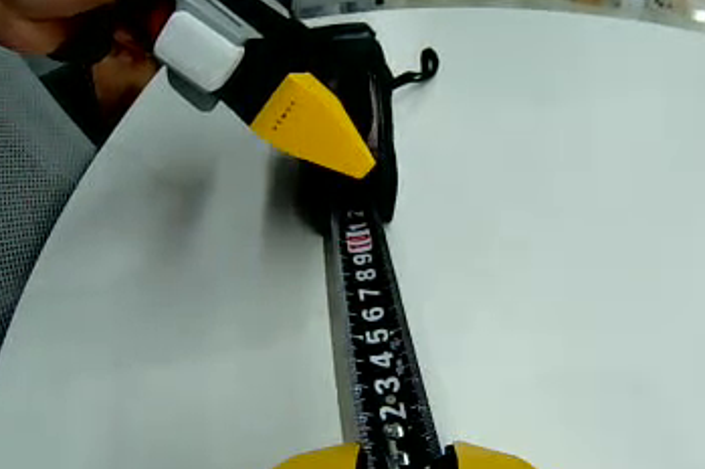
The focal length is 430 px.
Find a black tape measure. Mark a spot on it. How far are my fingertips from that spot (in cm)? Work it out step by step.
Where the fingertips would meet: pixel (419, 428), depth ≈ 12.5 cm
Black tape measure: pixel (386, 401), depth ≈ 12.4 cm
Forward = object depth - fingertip depth = 12.4 - 12.5 = -0.1 cm
Right of the fingertips ≈ -1.0 cm
Down from the fingertips ≈ -1.0 cm
Distance = √(forward² + right² + down²) = √((-0.1)² + (-1.0)² + (-1.0)²) = 1.4 cm
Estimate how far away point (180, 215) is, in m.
0.22
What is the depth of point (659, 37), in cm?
52.4
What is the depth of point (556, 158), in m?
0.26
